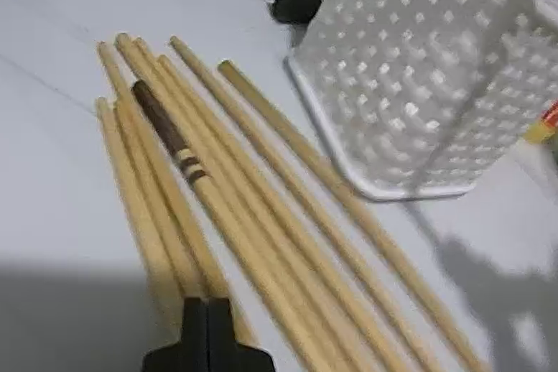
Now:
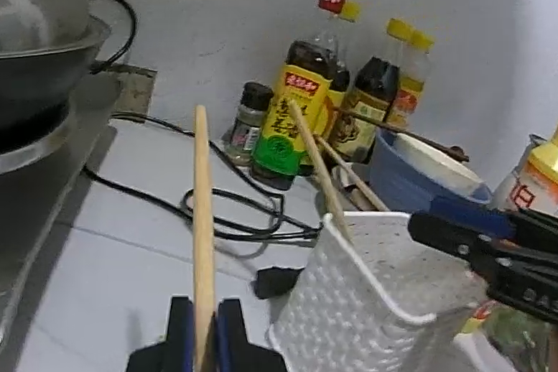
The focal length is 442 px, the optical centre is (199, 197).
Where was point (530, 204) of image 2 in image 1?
out of view
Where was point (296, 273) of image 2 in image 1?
[331, 0]
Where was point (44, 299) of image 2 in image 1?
out of view
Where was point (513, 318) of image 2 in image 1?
out of view
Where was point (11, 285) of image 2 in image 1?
out of view
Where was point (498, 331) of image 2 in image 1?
out of view
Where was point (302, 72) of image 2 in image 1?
out of view
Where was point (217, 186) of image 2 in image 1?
out of view
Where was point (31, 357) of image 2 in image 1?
out of view
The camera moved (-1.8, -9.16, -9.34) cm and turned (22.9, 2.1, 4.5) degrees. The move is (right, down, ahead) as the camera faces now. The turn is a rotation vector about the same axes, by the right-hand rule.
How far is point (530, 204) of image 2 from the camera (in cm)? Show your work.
In image 1: out of view, so can't triangulate
Depth ≈ 31.8 cm
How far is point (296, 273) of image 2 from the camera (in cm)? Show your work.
In image 1: (331, 0)
Lens distortion: too large to triangulate
Depth ≈ 38.5 cm
